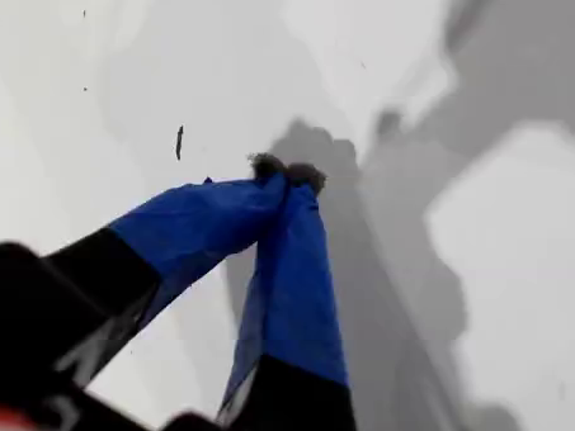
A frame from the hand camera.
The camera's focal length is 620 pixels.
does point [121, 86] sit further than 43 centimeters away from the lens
Nope.
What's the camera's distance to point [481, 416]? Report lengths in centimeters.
17.0
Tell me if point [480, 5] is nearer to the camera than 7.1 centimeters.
Nope.
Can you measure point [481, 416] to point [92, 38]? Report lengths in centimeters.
17.8
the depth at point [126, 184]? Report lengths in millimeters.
225
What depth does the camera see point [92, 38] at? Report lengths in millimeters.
222
